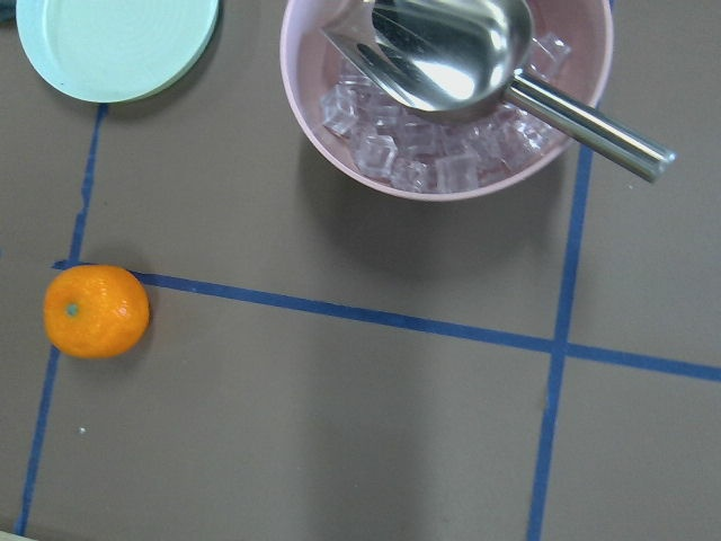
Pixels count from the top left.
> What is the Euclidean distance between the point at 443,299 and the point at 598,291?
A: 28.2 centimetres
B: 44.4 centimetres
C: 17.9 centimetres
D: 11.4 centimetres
D
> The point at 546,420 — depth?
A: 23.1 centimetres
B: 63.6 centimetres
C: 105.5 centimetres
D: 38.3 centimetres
D
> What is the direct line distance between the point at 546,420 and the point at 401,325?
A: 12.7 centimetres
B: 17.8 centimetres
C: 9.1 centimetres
A
